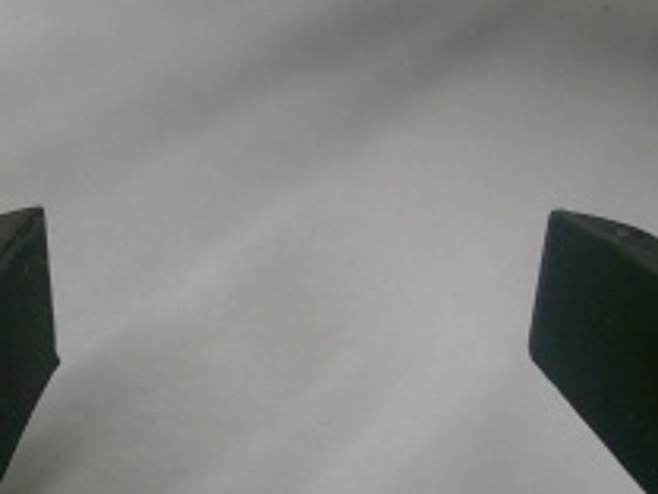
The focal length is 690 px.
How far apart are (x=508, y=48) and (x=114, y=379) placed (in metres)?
0.162

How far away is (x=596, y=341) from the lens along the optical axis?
0.097 metres

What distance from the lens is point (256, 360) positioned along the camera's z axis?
141 millimetres

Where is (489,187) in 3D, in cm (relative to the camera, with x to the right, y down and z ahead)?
(4.2, -1.6, 19.0)

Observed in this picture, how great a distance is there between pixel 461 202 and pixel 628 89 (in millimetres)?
88

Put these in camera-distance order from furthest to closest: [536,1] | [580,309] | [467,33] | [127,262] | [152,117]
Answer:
[536,1]
[467,33]
[152,117]
[127,262]
[580,309]

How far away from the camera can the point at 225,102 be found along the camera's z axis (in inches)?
6.75

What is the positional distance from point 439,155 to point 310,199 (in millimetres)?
43

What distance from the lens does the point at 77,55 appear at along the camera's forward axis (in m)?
0.162

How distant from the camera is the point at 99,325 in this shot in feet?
0.431

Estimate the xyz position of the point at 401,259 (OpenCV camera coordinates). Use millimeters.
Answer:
(17, 3, 168)

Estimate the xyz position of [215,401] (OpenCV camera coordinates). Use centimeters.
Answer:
(-2.3, 3.0, 13.3)

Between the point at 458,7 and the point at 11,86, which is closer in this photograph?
the point at 11,86

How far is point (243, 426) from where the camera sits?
13.3cm

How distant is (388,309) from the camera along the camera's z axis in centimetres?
15.9

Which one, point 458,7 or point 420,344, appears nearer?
point 420,344

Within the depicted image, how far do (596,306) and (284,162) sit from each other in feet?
0.296

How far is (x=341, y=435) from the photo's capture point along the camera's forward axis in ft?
0.461

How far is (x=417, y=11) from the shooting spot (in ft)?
0.713

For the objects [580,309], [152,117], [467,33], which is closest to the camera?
[580,309]

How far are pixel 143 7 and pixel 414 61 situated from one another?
0.079 m

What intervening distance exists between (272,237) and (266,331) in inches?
0.93

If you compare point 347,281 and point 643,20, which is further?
point 643,20
